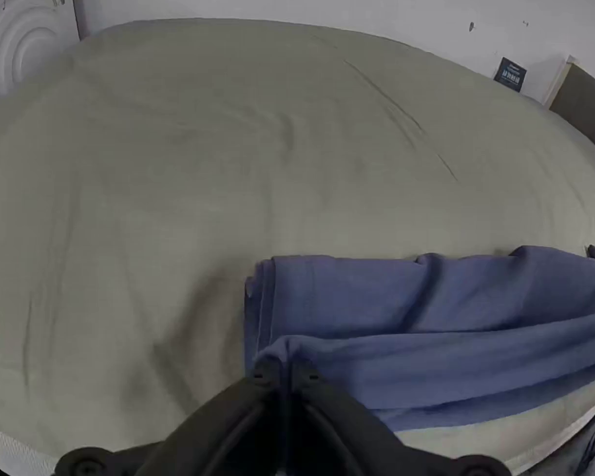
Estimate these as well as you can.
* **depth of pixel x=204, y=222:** 19 centimeters
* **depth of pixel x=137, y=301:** 15 centimeters
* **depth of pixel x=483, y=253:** 22 centimeters
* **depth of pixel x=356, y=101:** 35 centimeters
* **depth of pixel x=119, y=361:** 13 centimeters
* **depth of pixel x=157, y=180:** 21 centimeters
